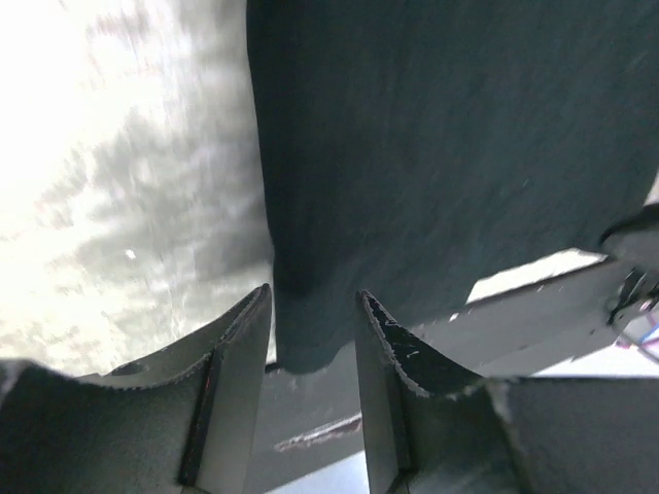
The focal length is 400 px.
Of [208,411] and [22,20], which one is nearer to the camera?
[208,411]

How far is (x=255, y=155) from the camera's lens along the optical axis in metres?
0.141

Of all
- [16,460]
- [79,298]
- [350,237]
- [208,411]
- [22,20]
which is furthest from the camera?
[350,237]

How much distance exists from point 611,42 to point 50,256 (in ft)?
0.782

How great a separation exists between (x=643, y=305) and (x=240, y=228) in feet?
1.311

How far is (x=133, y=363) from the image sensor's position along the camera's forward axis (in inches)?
3.06

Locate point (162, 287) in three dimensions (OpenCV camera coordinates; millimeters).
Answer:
(-64, 15, 155)

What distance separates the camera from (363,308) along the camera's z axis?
0.121m

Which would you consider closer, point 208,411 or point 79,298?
point 208,411

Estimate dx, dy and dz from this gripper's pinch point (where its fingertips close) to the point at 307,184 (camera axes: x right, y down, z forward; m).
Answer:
(-0.002, -0.042, 0.000)

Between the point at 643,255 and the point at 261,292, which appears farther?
the point at 643,255

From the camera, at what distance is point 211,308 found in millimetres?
171

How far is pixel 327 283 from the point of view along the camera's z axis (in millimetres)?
178

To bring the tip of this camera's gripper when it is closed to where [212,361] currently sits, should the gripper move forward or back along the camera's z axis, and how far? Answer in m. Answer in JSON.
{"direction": "back", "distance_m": 0.069}

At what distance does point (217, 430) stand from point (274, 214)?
0.293 ft

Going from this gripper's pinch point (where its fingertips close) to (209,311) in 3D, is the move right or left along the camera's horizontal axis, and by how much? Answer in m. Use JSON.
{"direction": "left", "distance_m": 0.044}

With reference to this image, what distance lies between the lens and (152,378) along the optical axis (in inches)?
2.61

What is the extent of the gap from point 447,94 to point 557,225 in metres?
0.129

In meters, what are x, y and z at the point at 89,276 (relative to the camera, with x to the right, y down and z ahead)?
(-0.083, 0.009, 0.140)

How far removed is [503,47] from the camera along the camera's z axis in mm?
154

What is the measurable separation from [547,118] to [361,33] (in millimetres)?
108

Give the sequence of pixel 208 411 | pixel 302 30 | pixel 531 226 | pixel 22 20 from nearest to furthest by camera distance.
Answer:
pixel 208 411, pixel 22 20, pixel 302 30, pixel 531 226

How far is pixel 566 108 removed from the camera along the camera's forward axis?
0.186m

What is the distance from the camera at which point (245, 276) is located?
0.555ft

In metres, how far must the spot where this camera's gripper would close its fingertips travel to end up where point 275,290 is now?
0.032

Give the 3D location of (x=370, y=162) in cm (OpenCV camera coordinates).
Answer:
(1.6, -3.4, 15.5)

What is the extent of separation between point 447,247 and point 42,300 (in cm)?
17.1
